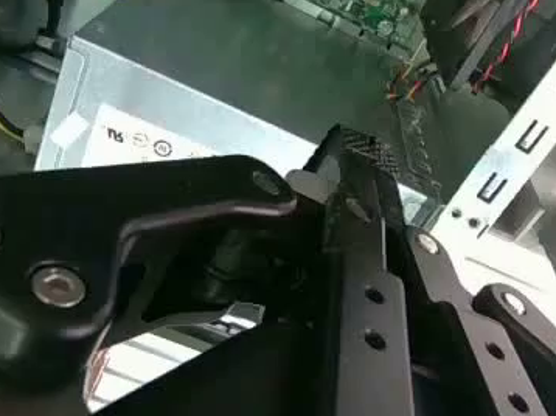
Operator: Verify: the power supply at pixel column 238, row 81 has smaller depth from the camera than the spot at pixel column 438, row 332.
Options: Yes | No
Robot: No
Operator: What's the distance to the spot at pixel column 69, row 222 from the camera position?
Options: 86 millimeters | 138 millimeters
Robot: 86 millimeters
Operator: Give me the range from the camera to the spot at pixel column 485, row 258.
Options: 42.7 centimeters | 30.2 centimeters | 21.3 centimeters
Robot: 42.7 centimeters
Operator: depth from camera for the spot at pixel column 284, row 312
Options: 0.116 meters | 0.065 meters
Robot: 0.116 meters
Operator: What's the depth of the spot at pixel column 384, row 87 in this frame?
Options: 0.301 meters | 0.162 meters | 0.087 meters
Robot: 0.301 meters
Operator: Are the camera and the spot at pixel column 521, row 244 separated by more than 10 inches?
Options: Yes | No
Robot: Yes
